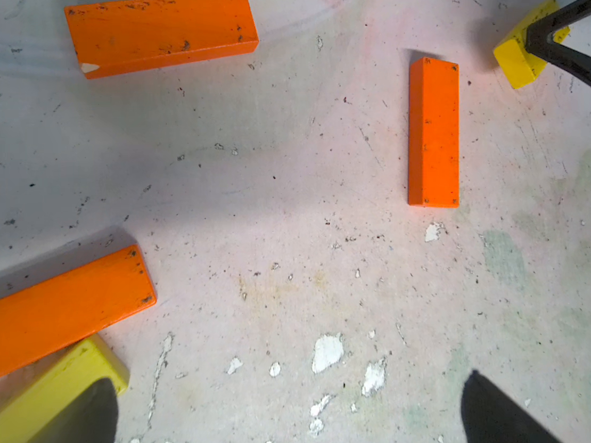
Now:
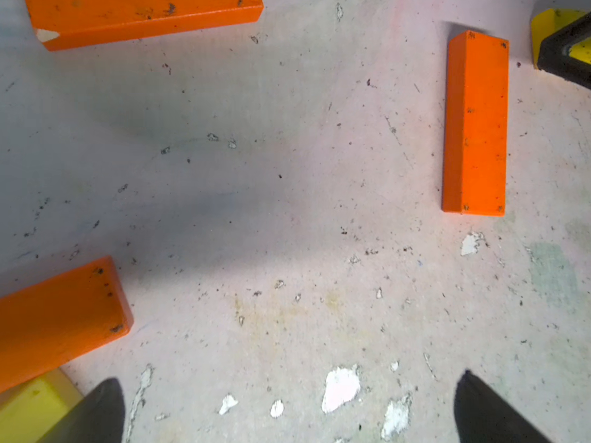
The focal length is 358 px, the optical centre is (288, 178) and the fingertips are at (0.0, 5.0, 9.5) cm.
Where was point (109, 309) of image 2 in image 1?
[141, 283]
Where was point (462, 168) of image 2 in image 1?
[423, 168]
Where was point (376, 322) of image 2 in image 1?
[355, 297]
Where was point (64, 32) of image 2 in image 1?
[102, 65]
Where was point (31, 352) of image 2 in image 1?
[80, 318]
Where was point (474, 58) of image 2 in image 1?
[430, 79]
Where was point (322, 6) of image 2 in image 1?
[306, 39]
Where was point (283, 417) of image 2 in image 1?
[280, 376]
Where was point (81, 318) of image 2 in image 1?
[118, 291]
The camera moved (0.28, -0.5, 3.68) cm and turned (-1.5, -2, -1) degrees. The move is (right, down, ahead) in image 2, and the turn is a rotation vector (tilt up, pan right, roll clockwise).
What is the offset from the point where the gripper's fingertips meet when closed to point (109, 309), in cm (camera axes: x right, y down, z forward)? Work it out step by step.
Match in image 1: (141, 283)
Lens distortion: small
With the camera's turn undone = (141, 283) rotated by (1.5, 2, 1) degrees = (155, 269)
Shift in x = 155 − 109 = 46 px
Pixels from centre = 155 − 288 = -133 px
Depth = (focal length × move right − pixels from centre × move ahead) ÷ shift = (358 × 0.28 − (-133) × 3.68) ÷ 46 = (100.24 − (-489.44)) ÷ 46 = 589.68 ÷ 46 = 12.8 cm
Right of the camera ≈ -6.4 cm
Down from the camera ≈ 4.3 cm
Offset = (right, down, depth) − fingertips = (-6.4, 4.3, 12.8) − (0.0, 5.0, 9.5) = (-6.4, -0.7, 3.3) cm
Between the fingers? no
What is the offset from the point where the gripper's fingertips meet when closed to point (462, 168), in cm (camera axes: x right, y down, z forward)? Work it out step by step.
Match in image 1: (423, 168)
Lens distortion: small
With the camera's turn undone = (423, 168) rotated by (1.5, 2, 1) degrees = (438, 161)
Shift in x = 438 − 462 = -24 px
Pixels from centre = 438 − 288 = 150 px
Depth = (focal length × move right − pixels from centre × move ahead) ÷ shift = (358 × 0.28 − 150 × 3.68) ÷ (-24) = (100.24 − 552) ÷ (-24) = -451.76 ÷ (-24) = 18.8 cm
Right of the camera = (x − centre x) × depth ÷ focal length = (462 − 288) × 18.8 ÷ 358 = 9.1 cm
Down from the camera = (y − centre y) × depth ÷ focal length = (168 − 178) × 18.8 ÷ 358 = -0.5 cm
Offset = (right, down, depth) − fingertips = (9.1, -0.5, 18.8) − (0.0, 5.0, 9.5) = (9.1, -5.5, 9.3) cm
Between the fingers? no
